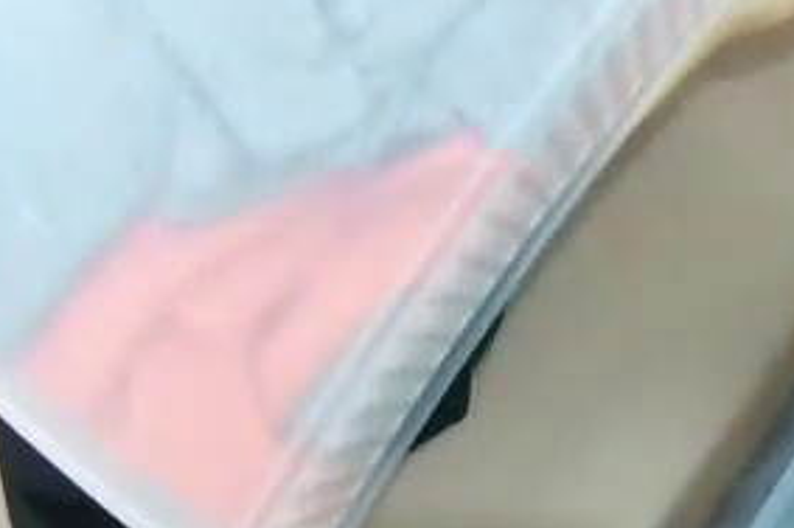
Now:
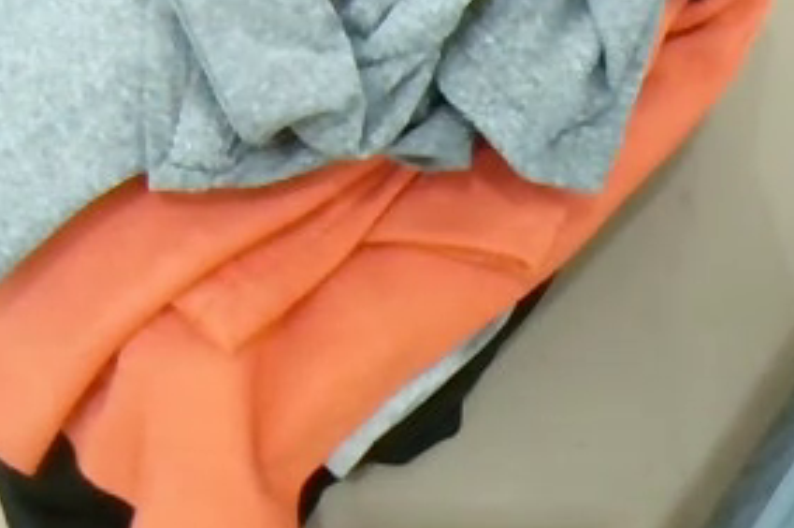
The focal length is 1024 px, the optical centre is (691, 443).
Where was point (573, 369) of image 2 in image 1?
[573, 369]
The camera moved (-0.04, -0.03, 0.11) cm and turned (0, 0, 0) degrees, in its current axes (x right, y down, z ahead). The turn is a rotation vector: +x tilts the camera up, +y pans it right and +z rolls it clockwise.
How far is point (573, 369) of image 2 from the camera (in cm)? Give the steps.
Same point in image 1: (573, 369)
Lens distortion: small
Corrected for the turn = (573, 369) rotated by (0, 0, 0) degrees = (573, 369)
Disparity in x = 573 − 573 = 0 px, too small to triangulate
Estimated depth ≈ 34.4 cm
